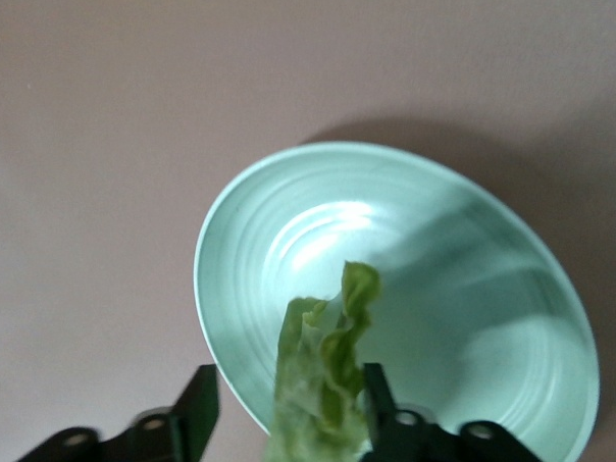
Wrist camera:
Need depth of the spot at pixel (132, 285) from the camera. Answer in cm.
Roughly 31.0cm.

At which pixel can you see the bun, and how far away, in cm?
I can't see the bun here.

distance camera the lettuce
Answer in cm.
Roughly 15.5cm.

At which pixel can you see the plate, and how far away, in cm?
(478, 296), 16.7cm

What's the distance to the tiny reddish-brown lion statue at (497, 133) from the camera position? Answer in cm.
This photo doesn't show any tiny reddish-brown lion statue.

